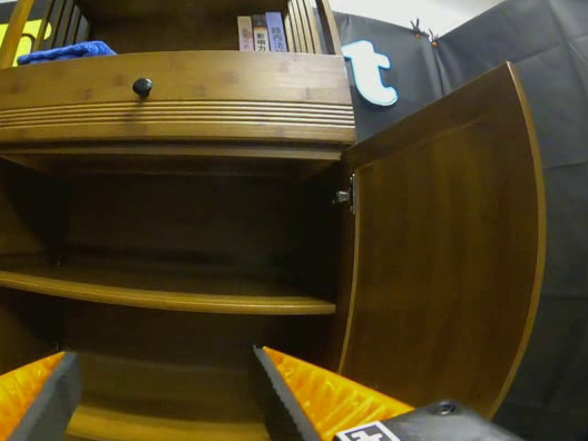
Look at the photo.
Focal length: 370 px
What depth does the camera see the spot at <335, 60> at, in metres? 0.483 m
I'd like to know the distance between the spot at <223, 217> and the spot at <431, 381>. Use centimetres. 64.8 cm
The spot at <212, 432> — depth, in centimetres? 51.3 cm
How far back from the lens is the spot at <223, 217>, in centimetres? 82.3 cm
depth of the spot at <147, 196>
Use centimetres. 79.0 cm
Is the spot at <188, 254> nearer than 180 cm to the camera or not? Yes
